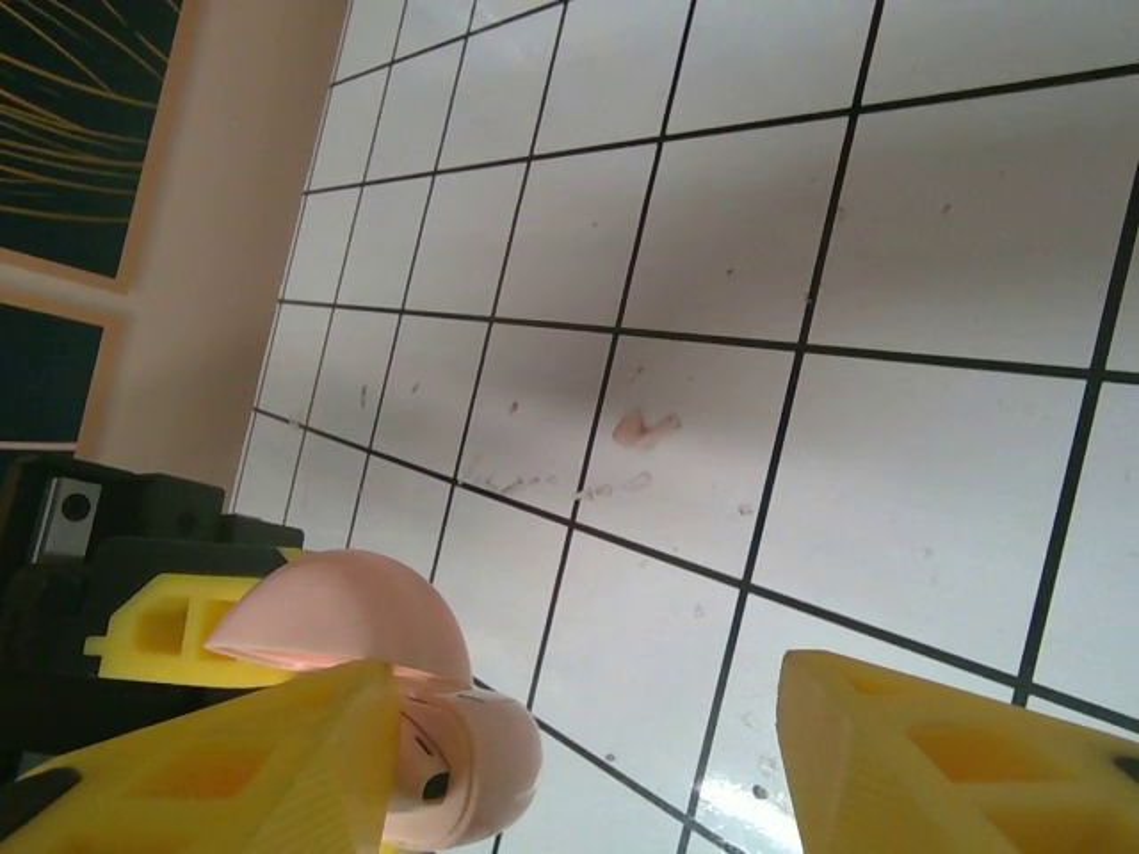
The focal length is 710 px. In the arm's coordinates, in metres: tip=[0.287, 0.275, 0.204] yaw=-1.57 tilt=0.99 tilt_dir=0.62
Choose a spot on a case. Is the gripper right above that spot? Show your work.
Case: at (468, 760)
Spot straight below the gripper: (972, 656)
Error right in the image ≈ -0.016 m
Error up in the image ≈ -0.009 m
Image right, in the arm's axes = (cos(yaw), sin(yaw)) = (cos(-1.57), sin(-1.57)) = (0.001, -1.000)
Image up, in the arm's axes = (-sin(yaw), cos(yaw)) = (1.000, 0.001)
Move = error right · image right + error up · image up = -0.016 · (0.001, -1.000) + (-0.009) · (1.000, 0.001) = (-0.009, 0.016) m
Target = tip + move = (0.287, 0.275) + (-0.009, 0.016) = (0.278, 0.291) m
Length of the move = √((-0.009)² + 0.016²) = 0.018 m
Lined up (within 0.02 m)? 0.018 < 0.02, so yes
